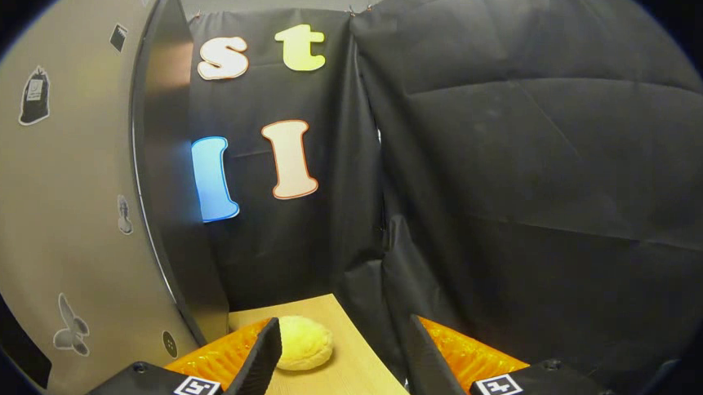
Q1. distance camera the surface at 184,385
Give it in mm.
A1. Approx. 52 millimetres

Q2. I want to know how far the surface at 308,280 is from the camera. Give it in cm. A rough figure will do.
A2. Approx. 82 centimetres

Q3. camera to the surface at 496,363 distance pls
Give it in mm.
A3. Approx. 77 millimetres

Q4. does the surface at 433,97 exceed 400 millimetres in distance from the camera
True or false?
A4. True

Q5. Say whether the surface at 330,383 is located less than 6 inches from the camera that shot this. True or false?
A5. False

